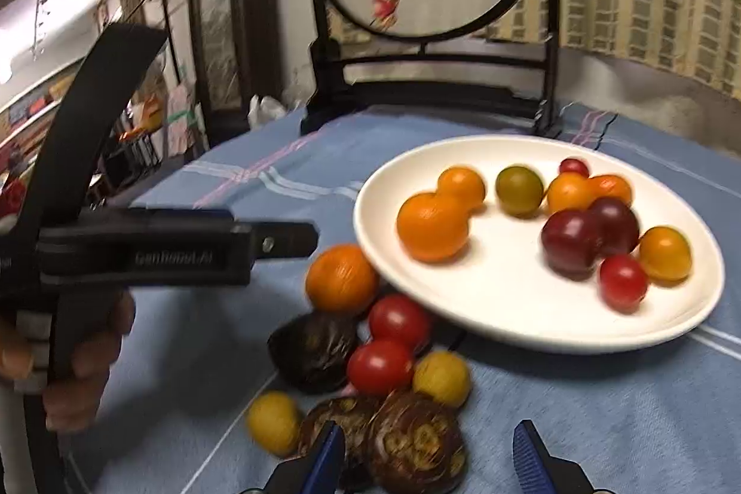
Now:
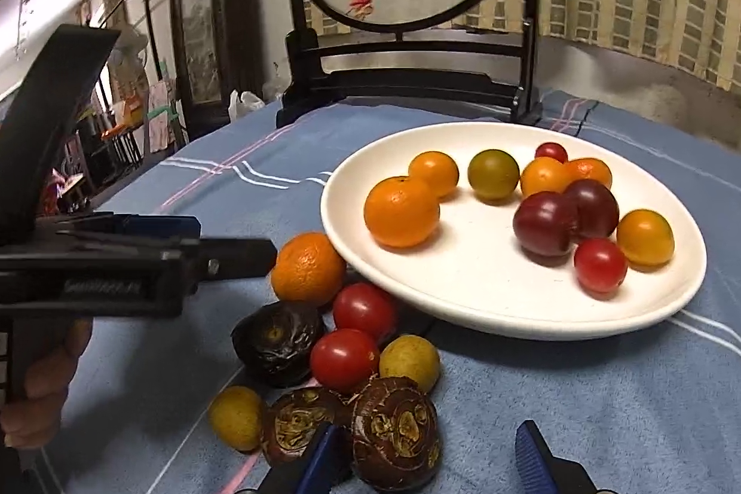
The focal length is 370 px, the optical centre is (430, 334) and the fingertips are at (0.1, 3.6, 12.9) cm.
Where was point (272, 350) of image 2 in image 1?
[309, 358]
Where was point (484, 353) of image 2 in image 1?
[513, 366]
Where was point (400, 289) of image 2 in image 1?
[432, 302]
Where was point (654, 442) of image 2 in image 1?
[672, 451]
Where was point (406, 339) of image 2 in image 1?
[436, 352]
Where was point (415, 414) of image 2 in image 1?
[433, 426]
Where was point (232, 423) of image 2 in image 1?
[269, 427]
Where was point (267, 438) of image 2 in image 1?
[305, 443]
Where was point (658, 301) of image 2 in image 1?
[678, 316]
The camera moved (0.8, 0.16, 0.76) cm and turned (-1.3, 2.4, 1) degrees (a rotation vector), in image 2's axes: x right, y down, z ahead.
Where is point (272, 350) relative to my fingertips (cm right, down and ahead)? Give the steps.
Same point in image 1: (309, 358)
Lens distortion: too large to triangulate
Depth by eye ≈ 15.7 cm
Right of the camera ≈ -7.1 cm
Down from the camera ≈ 0.7 cm
Offset = (right, down, depth) - fingertips = (-7.1, 0.7, 15.7) - (0.1, 3.6, 12.9) = (-7.2, -2.9, 2.8) cm
Would closing now pinch that exact spot? no
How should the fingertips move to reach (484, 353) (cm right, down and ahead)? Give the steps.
Same point in image 1: (513, 366)
Lens distortion: too large to triangulate
Depth by eye ≈ 17.4 cm
Right of the camera = (x - centre x) · depth / focal length = (484 - 430) · 17.4 / 370 = 2.5 cm
Down from the camera = (y - centre y) · depth / focal length = (353 - 334) · 17.4 / 370 = 0.9 cm
Offset = (right, down, depth) - fingertips = (2.5, 0.9, 17.4) - (0.1, 3.6, 12.9) = (2.4, -2.7, 4.5) cm
Would closing now pinch that exact spot? no
